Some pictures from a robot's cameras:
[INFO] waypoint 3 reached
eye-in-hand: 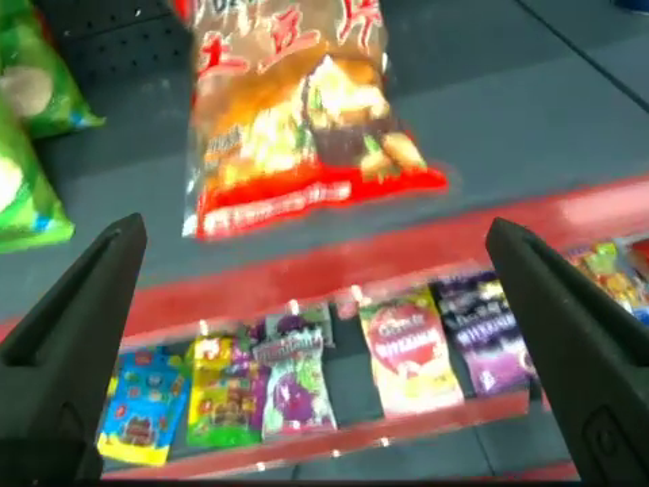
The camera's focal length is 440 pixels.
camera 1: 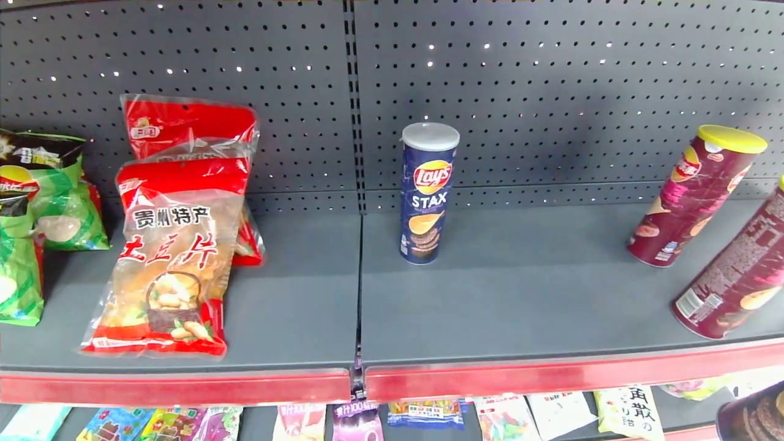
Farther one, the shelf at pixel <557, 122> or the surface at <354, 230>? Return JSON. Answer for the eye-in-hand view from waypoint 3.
{"value": "shelf at pixel <557, 122>"}
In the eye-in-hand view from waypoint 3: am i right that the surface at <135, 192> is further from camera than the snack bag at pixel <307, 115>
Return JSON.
{"value": true}
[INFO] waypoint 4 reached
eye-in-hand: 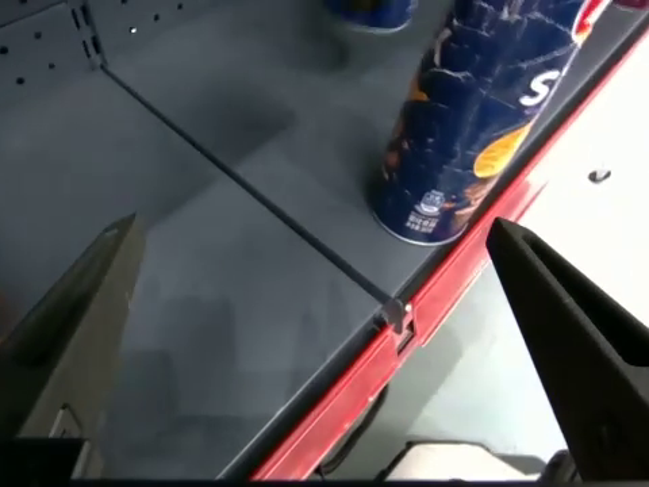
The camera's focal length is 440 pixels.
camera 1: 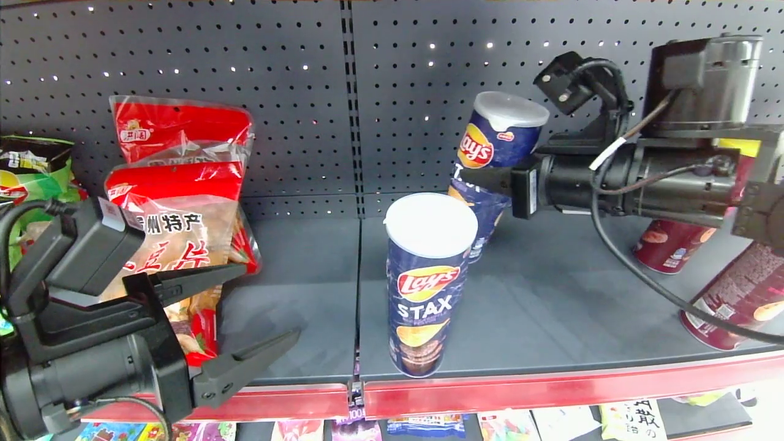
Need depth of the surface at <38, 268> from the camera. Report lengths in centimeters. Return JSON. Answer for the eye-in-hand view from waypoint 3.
{"value_cm": 31.9}
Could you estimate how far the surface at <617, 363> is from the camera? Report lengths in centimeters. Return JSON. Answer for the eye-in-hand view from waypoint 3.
{"value_cm": 8.6}
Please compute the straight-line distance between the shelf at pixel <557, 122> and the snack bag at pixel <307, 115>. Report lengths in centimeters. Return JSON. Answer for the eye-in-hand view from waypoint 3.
{"value_cm": 19.1}
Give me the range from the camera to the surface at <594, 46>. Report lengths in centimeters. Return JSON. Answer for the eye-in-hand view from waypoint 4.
{"value_cm": 45.1}
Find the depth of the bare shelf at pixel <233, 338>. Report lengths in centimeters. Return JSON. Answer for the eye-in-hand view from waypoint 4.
{"value_cm": 24.1}
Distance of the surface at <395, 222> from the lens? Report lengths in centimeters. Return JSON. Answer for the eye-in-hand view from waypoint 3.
{"value_cm": 30.1}
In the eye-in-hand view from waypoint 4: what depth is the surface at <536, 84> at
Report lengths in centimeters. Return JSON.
{"value_cm": 19.9}
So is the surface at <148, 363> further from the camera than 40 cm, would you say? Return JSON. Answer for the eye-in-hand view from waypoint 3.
{"value": true}
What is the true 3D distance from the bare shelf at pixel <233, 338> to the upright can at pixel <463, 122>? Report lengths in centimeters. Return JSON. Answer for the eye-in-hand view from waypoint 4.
{"value_cm": 16.0}
